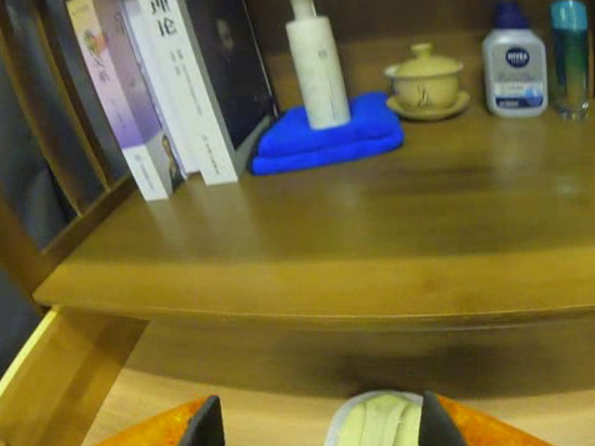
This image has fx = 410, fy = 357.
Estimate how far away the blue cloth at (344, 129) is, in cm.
37.3
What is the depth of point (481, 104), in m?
0.41
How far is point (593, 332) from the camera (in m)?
0.27
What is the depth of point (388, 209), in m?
0.28
